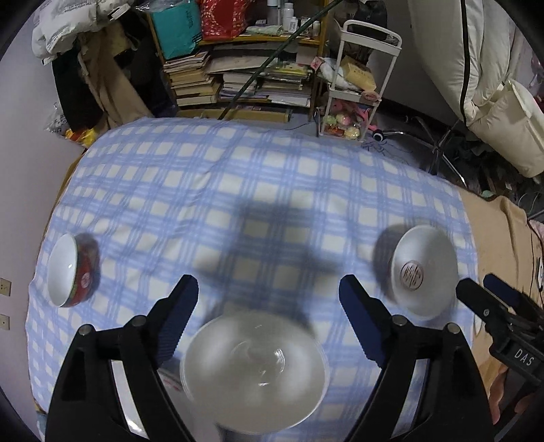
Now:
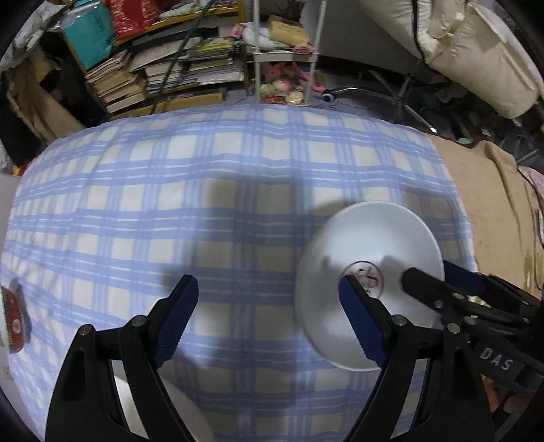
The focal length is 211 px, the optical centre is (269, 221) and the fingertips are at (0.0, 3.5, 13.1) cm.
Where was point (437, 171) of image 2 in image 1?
[460, 216]
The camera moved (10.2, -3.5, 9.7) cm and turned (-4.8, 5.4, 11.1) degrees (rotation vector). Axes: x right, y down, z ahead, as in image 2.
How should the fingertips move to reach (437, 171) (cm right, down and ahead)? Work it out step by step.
Same point in image 1: (460, 216)
Lens distortion: too large to triangulate
Depth by eye: about 20.9 cm
Right of the camera: about 22.6 cm
Down from the camera: about -6.6 cm
From the fingertips = (right, down, depth) - fingertips = (22.6, -6.6, 20.9) - (0.0, 3.5, 13.1) = (22.6, -10.1, 7.8) cm
Would the fingertips close on that exact spot? no
